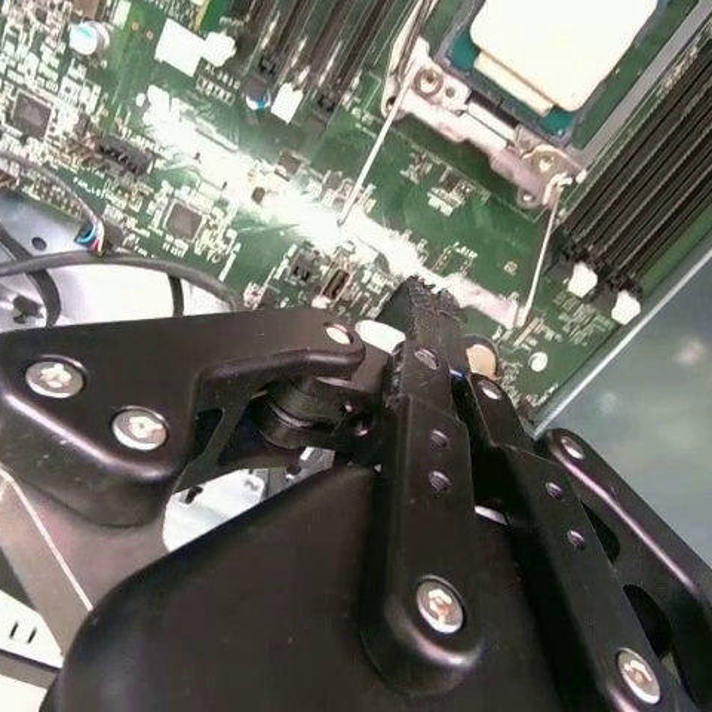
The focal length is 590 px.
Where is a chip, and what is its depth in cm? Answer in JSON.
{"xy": [31, 114], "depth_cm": 19.5}
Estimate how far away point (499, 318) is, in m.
0.231
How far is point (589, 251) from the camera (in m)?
0.208
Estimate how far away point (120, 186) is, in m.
0.208
